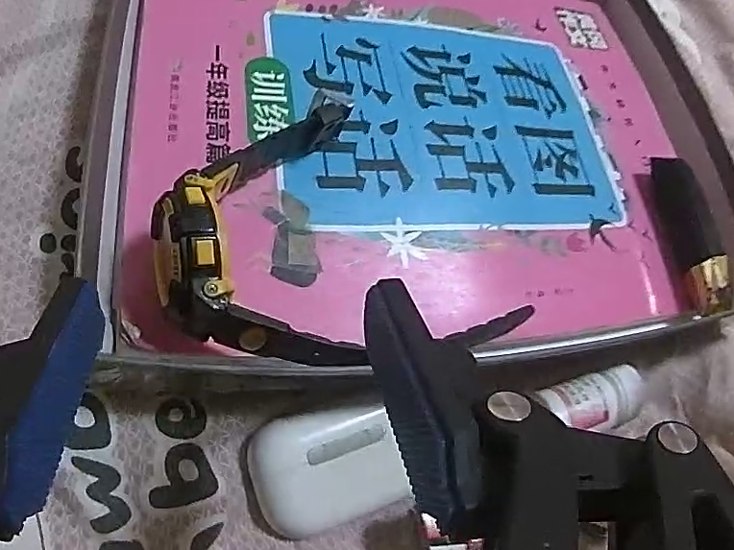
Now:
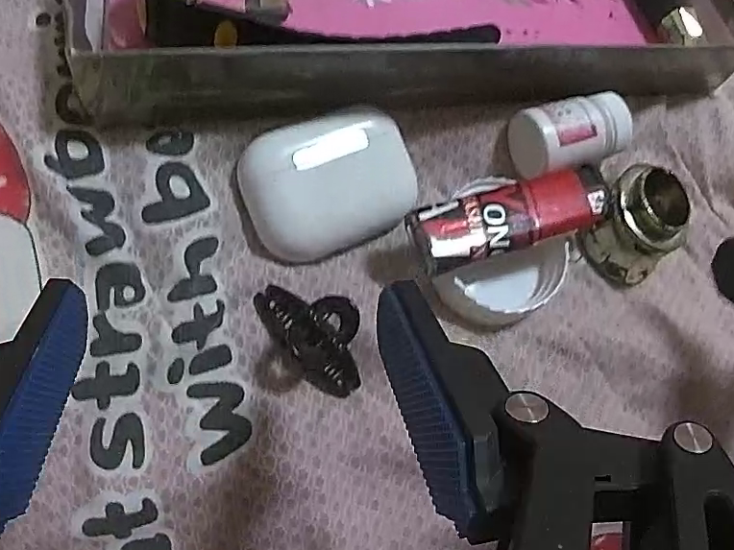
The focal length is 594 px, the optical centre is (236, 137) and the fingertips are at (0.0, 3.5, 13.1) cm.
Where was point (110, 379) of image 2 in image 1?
out of view
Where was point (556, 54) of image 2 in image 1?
[581, 344]
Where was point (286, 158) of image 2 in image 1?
[298, 452]
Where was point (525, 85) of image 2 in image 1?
[546, 365]
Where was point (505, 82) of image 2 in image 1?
[529, 366]
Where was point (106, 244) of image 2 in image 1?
[111, 521]
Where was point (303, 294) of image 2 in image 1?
out of view
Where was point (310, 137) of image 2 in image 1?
[324, 428]
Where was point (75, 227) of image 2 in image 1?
[80, 503]
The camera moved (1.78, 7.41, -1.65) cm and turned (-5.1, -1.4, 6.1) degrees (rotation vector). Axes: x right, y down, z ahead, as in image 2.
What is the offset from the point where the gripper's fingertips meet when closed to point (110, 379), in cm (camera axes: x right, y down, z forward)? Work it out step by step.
In image 1: out of view, so can't triangulate
Estimated depth ≈ 15.9 cm
Right of the camera ≈ -3.6 cm
Down from the camera ≈ 7.0 cm
Offset = (right, down, depth) - fingertips = (-3.6, 7.0, 15.9) - (0.0, 3.5, 13.1) = (-3.6, 3.5, 2.8) cm
Between the fingers? no
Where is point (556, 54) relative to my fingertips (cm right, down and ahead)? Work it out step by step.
In image 1: (581, 344)
Lens distortion: too large to triangulate
Estimated depth ≈ 18.8 cm
Right of the camera ≈ 11.4 cm
Down from the camera ≈ -3.0 cm
Offset = (right, down, depth) - fingertips = (11.4, -3.0, 18.8) - (0.0, 3.5, 13.1) = (11.4, -6.5, 5.7) cm
Between the fingers? no
